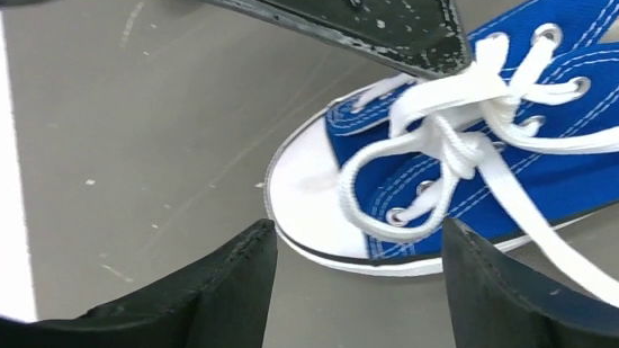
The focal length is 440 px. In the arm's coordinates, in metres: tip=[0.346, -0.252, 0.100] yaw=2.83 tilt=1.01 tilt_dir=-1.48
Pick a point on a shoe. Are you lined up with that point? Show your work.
Shoe: pixel (365, 181)
Where the gripper would land, going straight down: (412, 221)
Error right in the picture: about -0.020 m
Error up in the picture: about 0.017 m
Picture right, in the arm's axes = (cos(yaw), sin(yaw)) = (cos(2.83), sin(2.83)) = (-0.952, 0.307)
Picture up, in the arm's axes = (-sin(yaw), cos(yaw)) = (-0.307, -0.952)
Move = error right * picture right + error up * picture up = -0.020 * (-0.952, 0.307) + 0.017 * (-0.307, -0.952) = (0.014, -0.022) m
Target = tip + move = (0.346, -0.252) + (0.014, -0.022) = (0.360, -0.274) m
Length of the move = sqrt(0.014^2 + (-0.022)^2) = 0.026 m
Lined up (within 0.02 m)? 0.026 >= 0.02, so no
